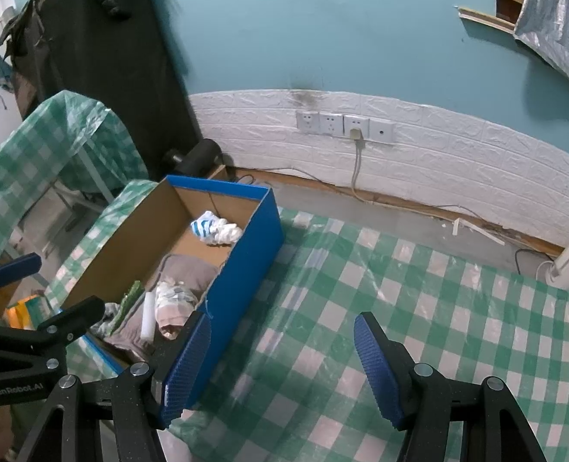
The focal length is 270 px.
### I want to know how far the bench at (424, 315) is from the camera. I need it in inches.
~12.7 inches

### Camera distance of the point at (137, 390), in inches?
~2.4 inches

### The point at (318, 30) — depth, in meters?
~0.615 meters

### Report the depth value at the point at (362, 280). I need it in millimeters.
~366 millimeters

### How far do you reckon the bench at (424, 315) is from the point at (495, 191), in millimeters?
~698 millimeters

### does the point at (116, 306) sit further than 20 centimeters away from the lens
Yes

